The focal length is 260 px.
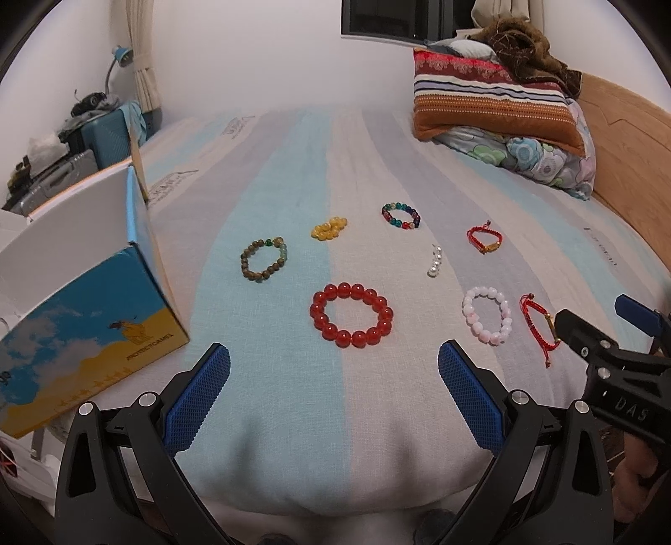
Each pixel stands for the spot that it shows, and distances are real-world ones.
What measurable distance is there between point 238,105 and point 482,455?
1.45 meters

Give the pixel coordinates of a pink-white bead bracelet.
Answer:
[487, 315]

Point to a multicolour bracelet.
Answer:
[401,215]

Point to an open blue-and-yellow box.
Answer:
(84, 310)

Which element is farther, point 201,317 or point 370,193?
point 370,193

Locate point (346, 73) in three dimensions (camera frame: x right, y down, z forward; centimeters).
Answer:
(5.9, -95.6, 94.3)

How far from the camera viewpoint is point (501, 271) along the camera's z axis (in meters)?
0.29

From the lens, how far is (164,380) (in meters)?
0.18

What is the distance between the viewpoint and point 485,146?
727mm

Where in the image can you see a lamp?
(123, 56)

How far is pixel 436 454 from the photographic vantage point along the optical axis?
0.485ft

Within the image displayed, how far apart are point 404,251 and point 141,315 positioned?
291mm

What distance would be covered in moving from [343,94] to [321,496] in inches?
53.52

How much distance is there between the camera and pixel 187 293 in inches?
9.90

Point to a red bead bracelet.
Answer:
[351,315]

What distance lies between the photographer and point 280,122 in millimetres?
898

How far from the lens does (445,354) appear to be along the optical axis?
104mm

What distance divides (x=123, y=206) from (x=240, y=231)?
18.9 cm

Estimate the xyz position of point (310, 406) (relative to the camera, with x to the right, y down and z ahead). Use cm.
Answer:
(-1.7, 10.0, 17.9)

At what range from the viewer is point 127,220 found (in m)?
0.15

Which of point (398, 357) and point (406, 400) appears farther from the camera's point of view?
point (398, 357)

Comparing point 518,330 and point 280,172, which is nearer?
point 518,330

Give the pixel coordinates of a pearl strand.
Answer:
[435, 261]
